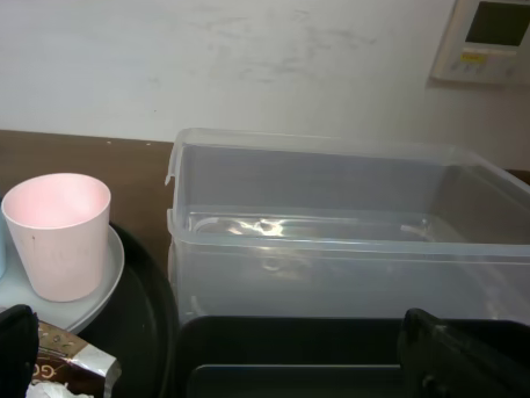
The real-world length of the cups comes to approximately 0.099 metres.
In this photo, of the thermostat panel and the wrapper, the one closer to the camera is the wrapper.
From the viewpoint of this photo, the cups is 0.246 metres away.
